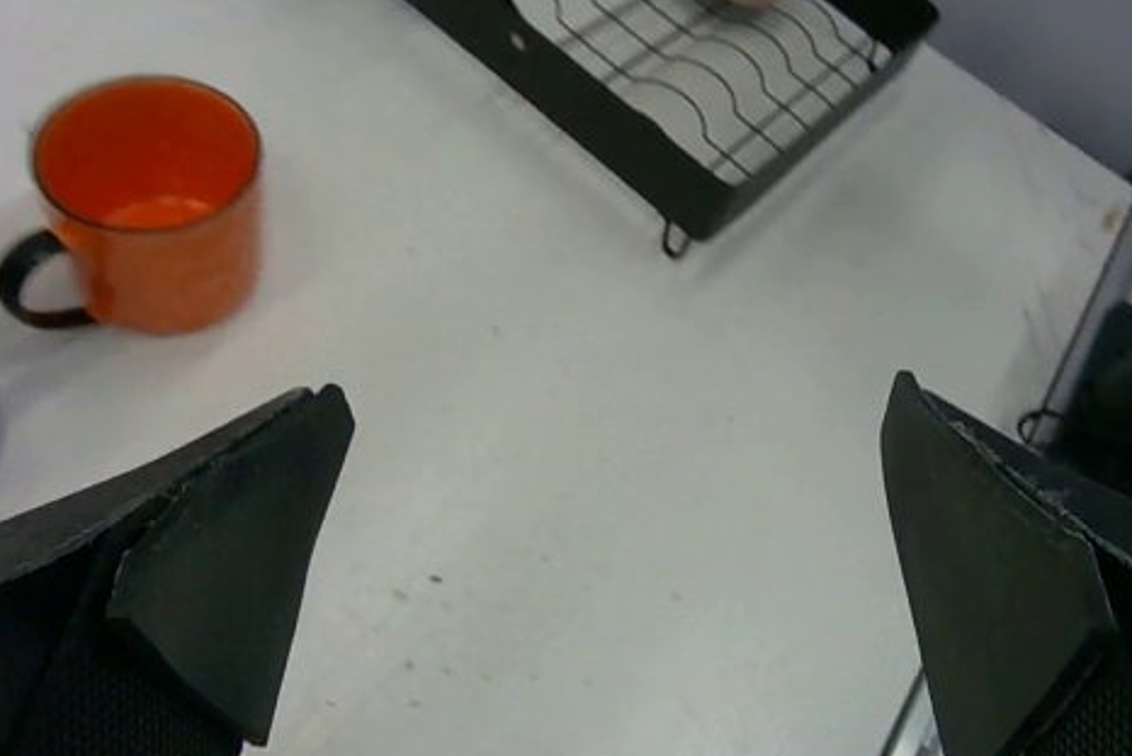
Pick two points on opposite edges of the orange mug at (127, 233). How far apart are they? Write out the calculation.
Actual size ≈ 10.8 cm
Edges: (126, 326), (131, 78)
Size in pixels = √((131 − 126)² + (326 − 78)²) = 248 px
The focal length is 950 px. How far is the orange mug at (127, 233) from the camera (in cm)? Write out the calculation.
Distance = focal length × actual size ÷ size in pixels = 950 × 10.8 ÷ 248 = 41.4 cm
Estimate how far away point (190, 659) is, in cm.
10.3
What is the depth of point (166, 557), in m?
0.098
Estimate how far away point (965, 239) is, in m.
0.645
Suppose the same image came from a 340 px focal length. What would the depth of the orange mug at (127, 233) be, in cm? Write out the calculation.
Distance = focal length × actual size ÷ size in pixels = 340 × 10.8 ÷ 248 = 14.8 cm
